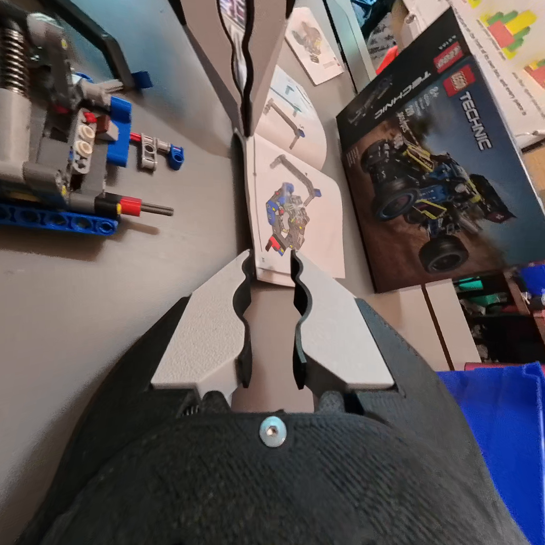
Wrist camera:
Can you tell me whether the folded leaflet at 315,47 or the blue bin at 501,442 is closer to the camera?
A) the folded leaflet B) the blue bin
B
Let me check the distance from the blue bin at 501,442 to the blue connector at 177,158.
A) 132 millimeters B) 288 millimeters
B
Give me the depth of the blue connector at 177,158.
A) 151 millimeters B) 328 millimeters
A
The spot at 322,9 and the spot at 311,321: which one is nearer to the camera?
A) the spot at 322,9 B) the spot at 311,321
B
distance camera the spot at 56,444
A) 89 millimeters B) 392 millimeters C) 187 millimeters D) 820 millimeters
A
how far between the spot at 415,151 and the folded leaflet at 315,47
A) 142 millimeters B) 816 millimeters C) 456 millimeters D) 254 millimeters
D
Next: depth of the spot at 159,220 minus depth of the spot at 393,488.
A) 96 millimeters B) 178 millimeters
A
For the spot at 415,151 and the spot at 537,231, whose distance to the camera is larger?
A) the spot at 537,231 B) the spot at 415,151
B
